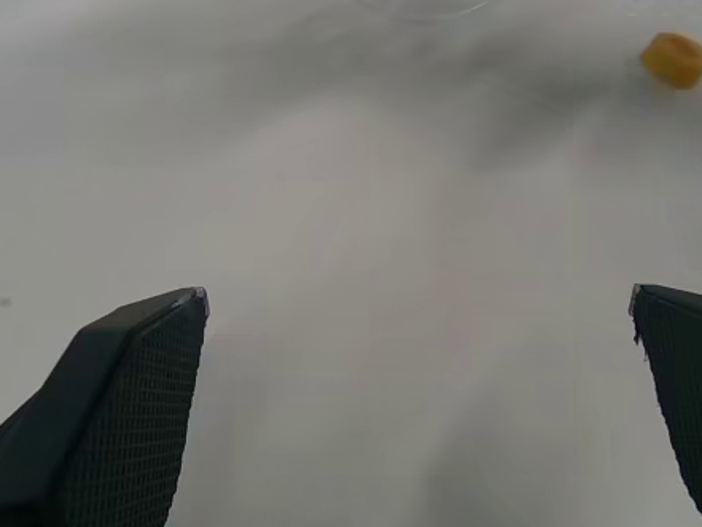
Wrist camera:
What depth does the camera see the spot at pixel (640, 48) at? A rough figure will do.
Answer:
0.31 m.
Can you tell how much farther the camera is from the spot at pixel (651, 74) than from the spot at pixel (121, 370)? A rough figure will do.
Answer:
0.23 m.
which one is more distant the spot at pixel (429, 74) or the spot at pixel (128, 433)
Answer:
The spot at pixel (429, 74).
